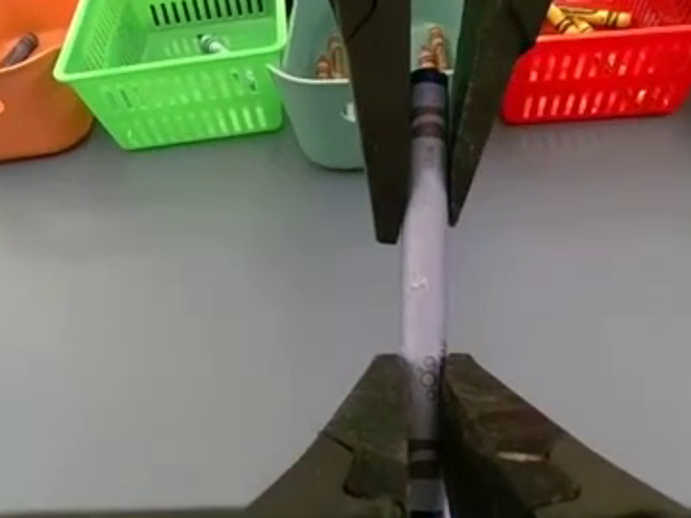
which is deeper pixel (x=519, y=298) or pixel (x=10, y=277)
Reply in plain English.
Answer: Pixel (x=10, y=277) sits farther back.
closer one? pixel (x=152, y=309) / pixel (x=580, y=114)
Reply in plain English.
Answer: It's pixel (x=152, y=309).
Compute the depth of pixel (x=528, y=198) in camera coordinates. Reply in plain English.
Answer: 0.295 m.
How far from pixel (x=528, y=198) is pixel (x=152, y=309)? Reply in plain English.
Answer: I'd say 0.180 m.
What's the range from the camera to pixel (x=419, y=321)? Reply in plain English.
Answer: 0.104 m, roughly.
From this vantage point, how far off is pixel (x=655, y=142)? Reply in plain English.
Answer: Around 0.312 m.
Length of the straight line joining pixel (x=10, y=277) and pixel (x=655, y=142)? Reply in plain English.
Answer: My estimate is 0.322 m.
